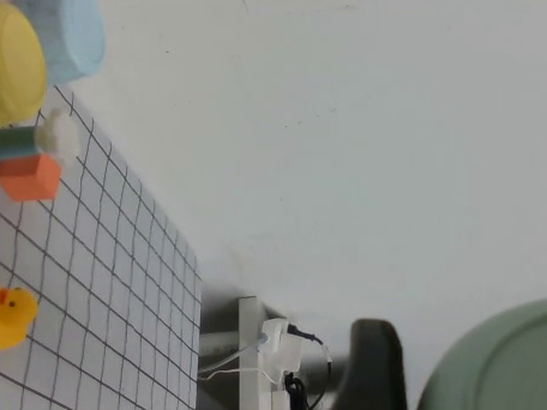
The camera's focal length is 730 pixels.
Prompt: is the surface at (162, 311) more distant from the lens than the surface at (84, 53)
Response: Yes.

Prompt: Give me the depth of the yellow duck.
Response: 58.8 cm.

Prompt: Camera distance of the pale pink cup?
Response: Can't see any pale pink cup.

